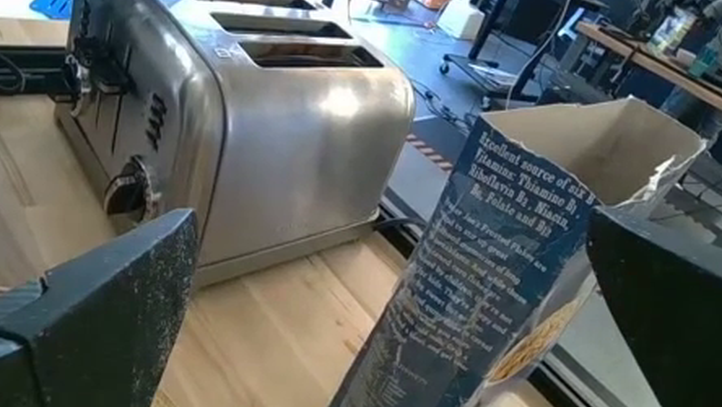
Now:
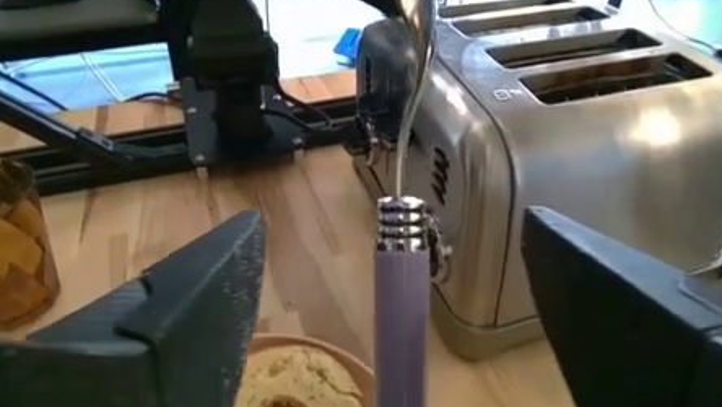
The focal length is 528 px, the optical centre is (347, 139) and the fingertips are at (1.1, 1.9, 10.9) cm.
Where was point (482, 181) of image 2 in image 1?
[197, 127]
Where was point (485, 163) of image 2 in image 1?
[202, 111]
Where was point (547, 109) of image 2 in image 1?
[260, 71]
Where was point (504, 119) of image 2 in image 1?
[223, 74]
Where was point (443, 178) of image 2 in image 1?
[158, 124]
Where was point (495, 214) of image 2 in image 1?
[206, 160]
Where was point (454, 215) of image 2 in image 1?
[167, 161]
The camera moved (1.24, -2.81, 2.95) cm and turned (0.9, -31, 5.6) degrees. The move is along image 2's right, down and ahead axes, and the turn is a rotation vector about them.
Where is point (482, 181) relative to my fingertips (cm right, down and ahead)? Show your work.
Same point in image 1: (197, 127)
Lens distortion: small
Without the rotation = (197, 127) rotated by (-0.9, 31, -5.6) degrees = (489, 136)
Shift in y = 136 - 181 = -45 px
Pixels from centre = 136 - 139 = -3 px
Depth = (focal length × move down - pixels from centre × move ahead) / shift = (528 × (-2.81) - (-3) × 2.95) / (-45) = (-1483.68 - (-8.85)) / (-45) = -1474.83 / (-45) = 32.8 cm
Right of the camera = (x - centre x) × depth / focal length = (482 - 347) × 32.8 / 528 = 8.4 cm
Down from the camera = (y - centre y) × depth / focal length = (181 - 139) × 32.8 / 528 = 2.6 cm
Offset = (right, down, depth) - fingertips = (8.4, 2.6, 32.8) - (1.1, 1.9, 10.9) = (7.3, 0.7, 21.9) cm
Between the fingers? no
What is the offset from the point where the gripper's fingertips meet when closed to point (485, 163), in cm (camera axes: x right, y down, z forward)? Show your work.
Same point in image 1: (202, 111)
Lens distortion: small
Without the rotation = (202, 111) rotated by (-0.9, 31, -5.6) degrees = (493, 119)
Shift in y = 119 - 163 = -44 px
Pixels from centre = 119 - 139 = -20 px
Depth = (focal length × move down - pixels from centre × move ahead) / shift = (528 × (-2.81) - (-20) × 2.95) / (-44) = (-1483.68 - (-59)) / (-44) = -1424.68 / (-44) = 32.4 cm
Right of the camera = (x - centre x) × depth / focal length = (485 - 347) × 32.4 / 528 = 8.5 cm
Down from the camera = (y - centre y) × depth / focal length = (163 - 139) × 32.4 / 528 = 1.5 cm
Offset = (right, down, depth) - fingertips = (8.5, 1.5, 32.4) - (1.1, 1.9, 10.9) = (7.4, -0.4, 21.5) cm
Between the fingers? no
